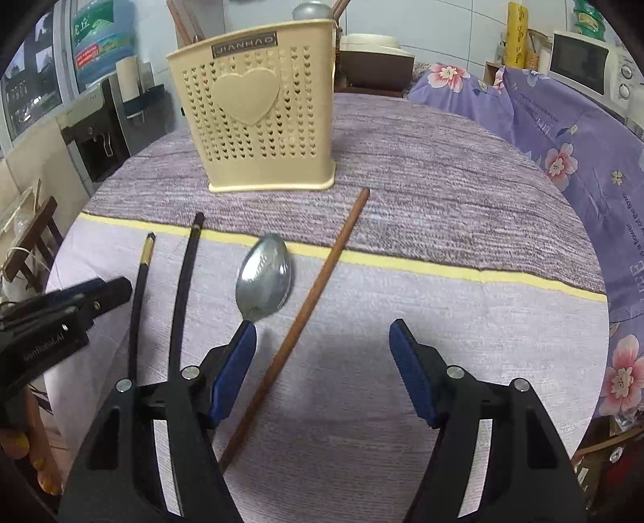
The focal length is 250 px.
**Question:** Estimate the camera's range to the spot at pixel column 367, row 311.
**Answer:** about 5.7 inches

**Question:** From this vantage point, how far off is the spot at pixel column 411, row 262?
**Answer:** about 6.6 inches

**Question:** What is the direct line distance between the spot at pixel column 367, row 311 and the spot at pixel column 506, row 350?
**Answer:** about 3.8 inches

